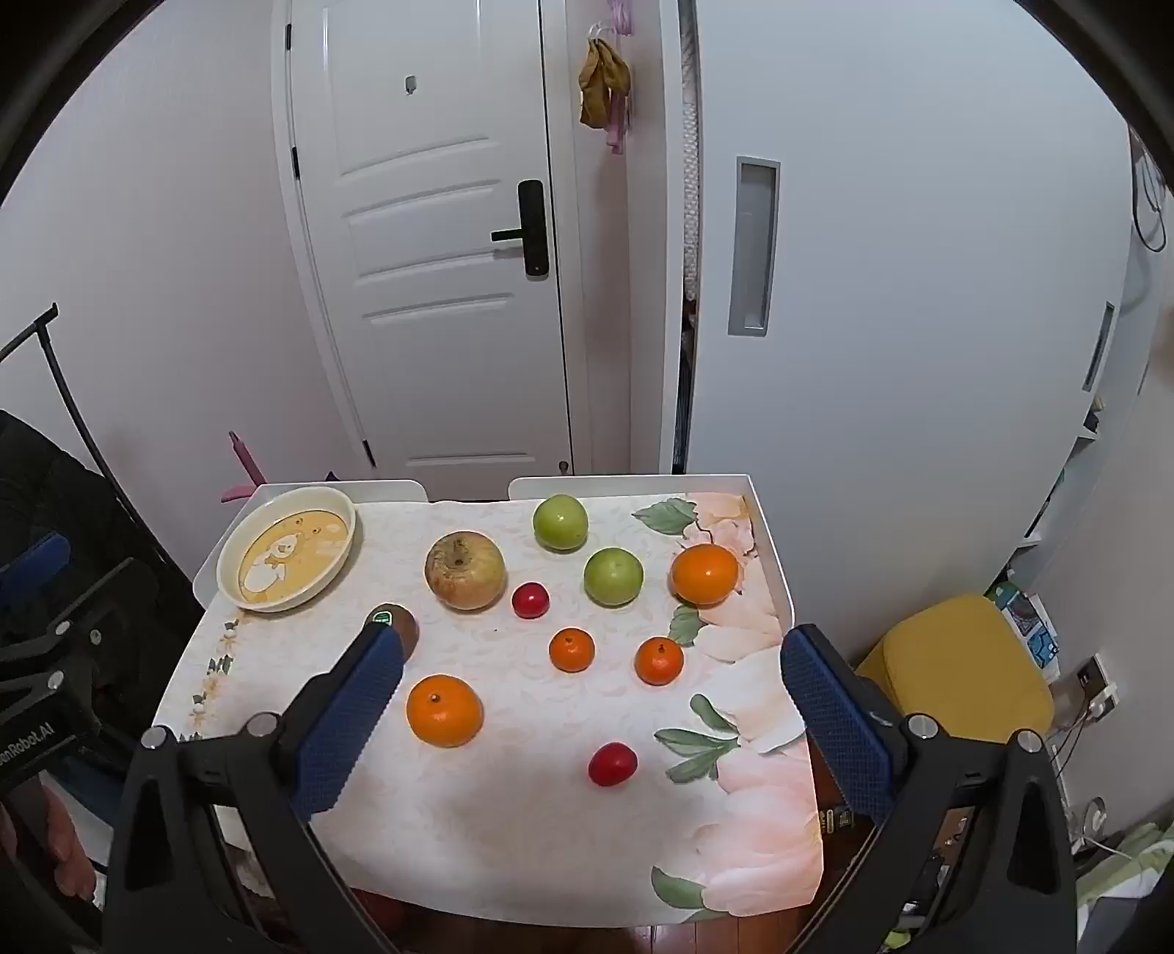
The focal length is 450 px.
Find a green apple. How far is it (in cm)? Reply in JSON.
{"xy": [613, 574], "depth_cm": 37.8}
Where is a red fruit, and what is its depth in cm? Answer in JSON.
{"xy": [613, 763], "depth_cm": 26.6}
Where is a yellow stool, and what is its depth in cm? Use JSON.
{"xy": [955, 664], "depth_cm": 59.0}
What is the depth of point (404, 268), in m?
1.090
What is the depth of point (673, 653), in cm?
33.0
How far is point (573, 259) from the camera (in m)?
1.085
